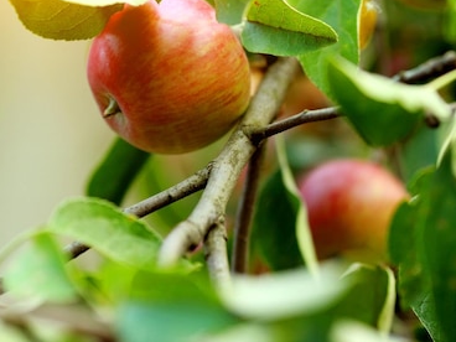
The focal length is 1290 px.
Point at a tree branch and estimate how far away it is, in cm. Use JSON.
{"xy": [231, 162], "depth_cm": 50.8}
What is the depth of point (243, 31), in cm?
51.7
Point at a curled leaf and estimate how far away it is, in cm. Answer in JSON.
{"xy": [70, 1], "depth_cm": 47.6}
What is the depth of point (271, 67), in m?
0.586
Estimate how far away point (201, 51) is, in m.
0.515
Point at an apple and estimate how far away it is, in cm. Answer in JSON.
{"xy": [169, 74], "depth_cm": 51.2}
